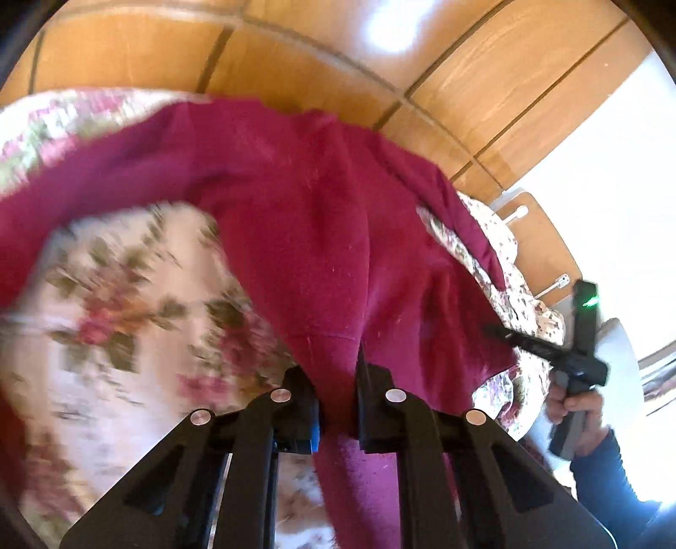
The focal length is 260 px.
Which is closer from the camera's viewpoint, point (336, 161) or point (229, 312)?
point (229, 312)

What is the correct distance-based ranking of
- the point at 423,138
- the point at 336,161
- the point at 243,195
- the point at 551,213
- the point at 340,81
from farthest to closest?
the point at 551,213 > the point at 423,138 > the point at 340,81 > the point at 336,161 > the point at 243,195

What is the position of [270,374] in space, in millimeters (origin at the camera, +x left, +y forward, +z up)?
(42, 153, -57)

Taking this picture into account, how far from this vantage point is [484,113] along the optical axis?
1.923ft

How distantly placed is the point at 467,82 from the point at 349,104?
338mm

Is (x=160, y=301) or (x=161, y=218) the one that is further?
(x=161, y=218)

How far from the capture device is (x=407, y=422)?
0.217 ft

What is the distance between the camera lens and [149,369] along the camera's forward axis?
0.369 ft

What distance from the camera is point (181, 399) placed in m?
0.115

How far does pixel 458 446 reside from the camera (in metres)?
0.063

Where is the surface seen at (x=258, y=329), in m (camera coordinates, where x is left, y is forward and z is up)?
(0.052, 0.166, -0.031)

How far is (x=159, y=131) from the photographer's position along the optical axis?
0.175 metres

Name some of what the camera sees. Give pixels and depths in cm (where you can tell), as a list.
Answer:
- dark red garment (321,220)
- floral bedspread (118,296): 11.9 cm

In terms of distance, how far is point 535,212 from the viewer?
85.6 centimetres

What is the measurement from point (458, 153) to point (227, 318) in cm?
87.9

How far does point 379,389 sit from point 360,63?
22.76 inches

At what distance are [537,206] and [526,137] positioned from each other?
0.311 m

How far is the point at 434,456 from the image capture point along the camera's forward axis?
5.2 centimetres
